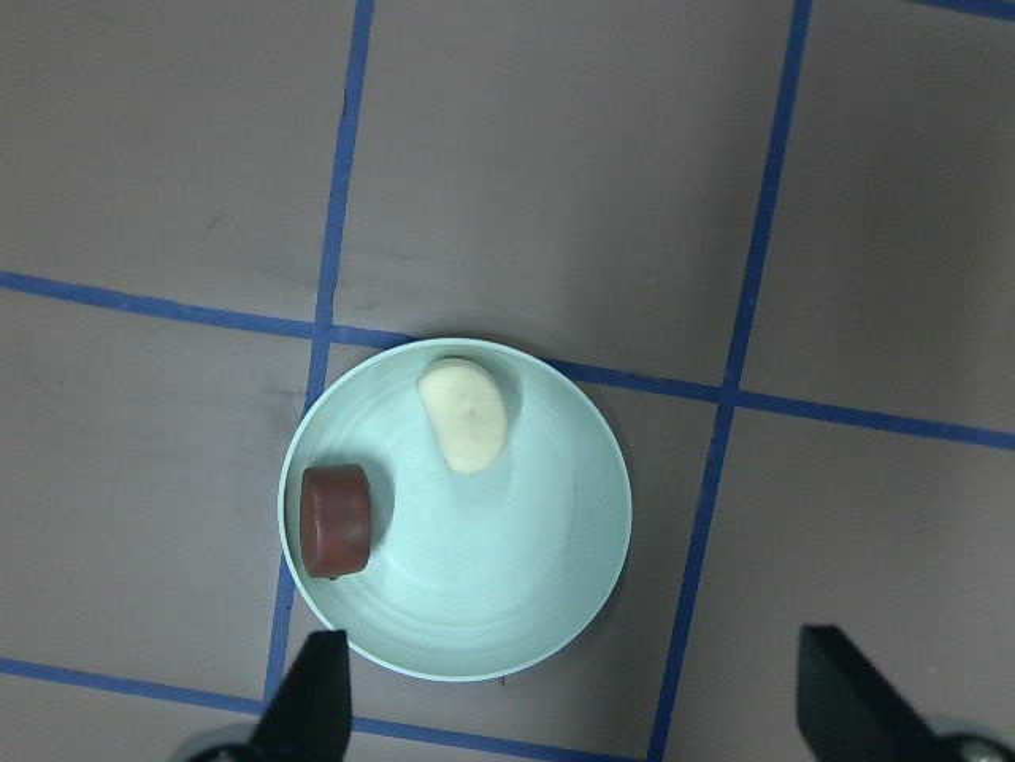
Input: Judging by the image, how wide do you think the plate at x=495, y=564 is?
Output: That'd be about 0.199 meters.
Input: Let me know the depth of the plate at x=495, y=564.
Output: The depth is 0.441 meters.
